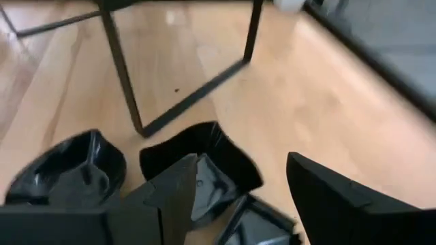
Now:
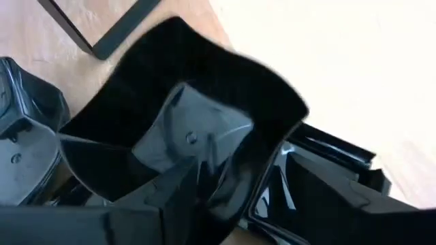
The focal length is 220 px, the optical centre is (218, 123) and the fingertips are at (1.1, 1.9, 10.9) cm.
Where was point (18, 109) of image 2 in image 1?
[90, 158]
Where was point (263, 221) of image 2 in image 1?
out of view
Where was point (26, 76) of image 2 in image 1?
[103, 143]
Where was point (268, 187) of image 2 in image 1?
[232, 237]
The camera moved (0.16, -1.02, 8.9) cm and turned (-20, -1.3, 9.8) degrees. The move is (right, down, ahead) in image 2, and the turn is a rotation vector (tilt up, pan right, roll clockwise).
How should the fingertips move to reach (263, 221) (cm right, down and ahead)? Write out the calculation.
In image 1: out of view, so can't triangulate
Depth ≈ 10.5 cm
Right of the camera = (x − centre x) × depth / focal length = (263 − 218) × 10.5 / 220 = 2.1 cm
Down from the camera = (y − centre y) × depth / focal length = (221 − 123) × 10.5 / 220 = 4.7 cm
Offset = (right, down, depth) − fingertips = (2.1, 4.7, 10.5) − (1.1, 1.9, 10.9) = (1.0, 2.8, -0.4) cm
Between the fingers? no
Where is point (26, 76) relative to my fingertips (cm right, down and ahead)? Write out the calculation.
In image 1: (103, 143)
Lens distortion: small
Without the rotation = (103, 143) rotated by (20, 1.3, -9.8) degrees = (106, 85)
Disparity in x = 106 − 26 = 80 px
Pixels from centre = 106 − 218 = -112 px
Depth = (focal length × move right − pixels from centre × move ahead) / disparity = (220 × 0.16 − (-112) × 8.9) / 80 = (35.2 − (-996.8)) / 80 = 1032 / 80 = 12.9 cm
Right of the camera = (x − centre x) × depth / focal length = (26 − 218) × 12.9 / 220 = -11.3 cm
Down from the camera = (y − centre y) × depth / focal length = (76 − 123) × 12.9 / 220 = -2.8 cm
Offset = (right, down, depth) − fingertips = (-11.3, -2.8, 12.9) − (1.1, 1.9, 10.9) = (-12.4, -4.7, 2.0) cm
Between the fingers? no
